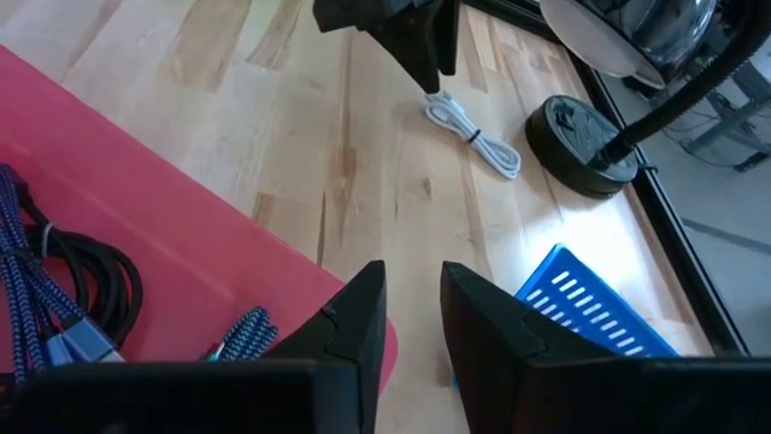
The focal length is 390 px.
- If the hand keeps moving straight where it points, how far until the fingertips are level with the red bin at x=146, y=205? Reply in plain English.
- About 9.1 centimeters, forward only.
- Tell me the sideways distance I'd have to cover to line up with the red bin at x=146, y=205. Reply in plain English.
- About 13.1 centimeters left, I think.
